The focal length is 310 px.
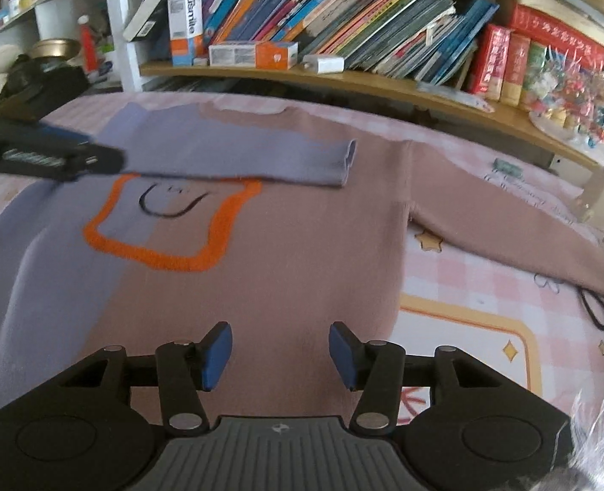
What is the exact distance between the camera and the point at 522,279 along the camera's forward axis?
224mm

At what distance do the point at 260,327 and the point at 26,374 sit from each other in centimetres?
16.1

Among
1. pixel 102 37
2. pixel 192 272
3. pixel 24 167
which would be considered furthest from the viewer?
pixel 102 37

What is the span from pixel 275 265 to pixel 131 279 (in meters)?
0.10

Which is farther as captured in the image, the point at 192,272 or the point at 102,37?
the point at 102,37

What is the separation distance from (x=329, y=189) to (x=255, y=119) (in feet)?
0.56

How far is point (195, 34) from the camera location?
1.533 feet

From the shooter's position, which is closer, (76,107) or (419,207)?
(419,207)

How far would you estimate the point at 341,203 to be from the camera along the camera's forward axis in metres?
0.26

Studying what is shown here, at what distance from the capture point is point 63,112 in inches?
19.12

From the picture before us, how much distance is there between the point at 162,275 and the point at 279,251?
83 mm

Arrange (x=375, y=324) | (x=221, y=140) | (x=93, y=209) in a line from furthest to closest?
1. (x=221, y=140)
2. (x=93, y=209)
3. (x=375, y=324)

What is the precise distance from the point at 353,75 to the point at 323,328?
0.43 m

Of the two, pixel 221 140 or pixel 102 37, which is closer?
pixel 221 140

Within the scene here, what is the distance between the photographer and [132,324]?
0.568ft

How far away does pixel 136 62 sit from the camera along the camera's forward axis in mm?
491

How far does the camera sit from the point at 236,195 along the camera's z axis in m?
0.26

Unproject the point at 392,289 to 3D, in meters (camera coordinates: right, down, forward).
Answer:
(0.059, 0.028, 0.201)

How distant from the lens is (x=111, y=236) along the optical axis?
0.22m

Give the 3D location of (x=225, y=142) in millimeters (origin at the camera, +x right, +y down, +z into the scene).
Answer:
(-81, -112, 325)

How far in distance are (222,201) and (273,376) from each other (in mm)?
153

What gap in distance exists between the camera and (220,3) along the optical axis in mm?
437

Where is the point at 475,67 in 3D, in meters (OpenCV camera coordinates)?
(0.288, -0.288, 0.402)
